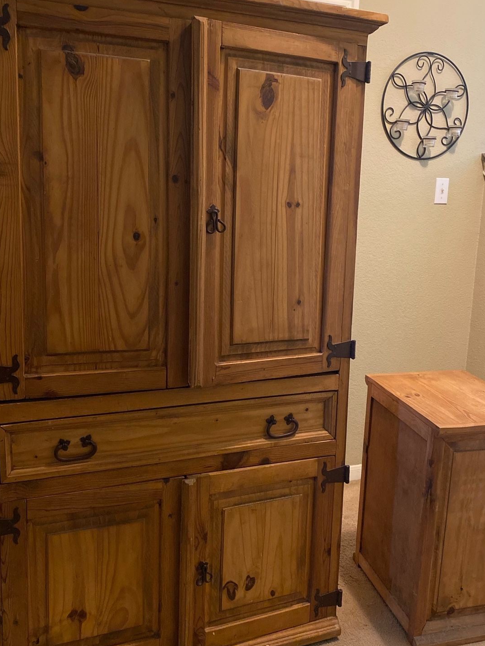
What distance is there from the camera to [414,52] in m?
2.43

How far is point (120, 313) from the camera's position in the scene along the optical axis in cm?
144

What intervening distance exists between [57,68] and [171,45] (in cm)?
26

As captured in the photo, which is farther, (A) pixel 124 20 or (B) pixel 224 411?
(B) pixel 224 411

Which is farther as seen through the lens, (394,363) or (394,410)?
(394,363)

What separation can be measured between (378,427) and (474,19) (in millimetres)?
1828

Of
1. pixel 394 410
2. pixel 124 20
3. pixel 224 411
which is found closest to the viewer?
pixel 124 20

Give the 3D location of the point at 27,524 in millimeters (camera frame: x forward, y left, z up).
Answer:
(1449, 519, -489)

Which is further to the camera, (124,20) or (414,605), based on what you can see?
(414,605)

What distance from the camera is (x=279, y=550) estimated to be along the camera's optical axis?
1.70m

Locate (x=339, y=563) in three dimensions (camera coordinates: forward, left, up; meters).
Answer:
(1.99, -0.33, -0.82)

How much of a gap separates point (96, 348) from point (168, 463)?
36 cm

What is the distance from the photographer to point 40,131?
130cm

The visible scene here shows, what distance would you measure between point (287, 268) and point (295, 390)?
349 millimetres

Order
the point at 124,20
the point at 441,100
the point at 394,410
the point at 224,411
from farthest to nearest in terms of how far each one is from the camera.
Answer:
the point at 441,100
the point at 394,410
the point at 224,411
the point at 124,20

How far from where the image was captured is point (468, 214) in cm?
266

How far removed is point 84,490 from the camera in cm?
148

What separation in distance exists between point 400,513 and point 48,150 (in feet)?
4.87

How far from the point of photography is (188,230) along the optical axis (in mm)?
1439

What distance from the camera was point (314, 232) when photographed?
60.8 inches

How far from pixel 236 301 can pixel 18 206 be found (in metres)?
0.56

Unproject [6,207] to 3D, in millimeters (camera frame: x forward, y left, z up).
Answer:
(1301, 519, 255)

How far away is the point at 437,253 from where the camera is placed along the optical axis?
265 cm
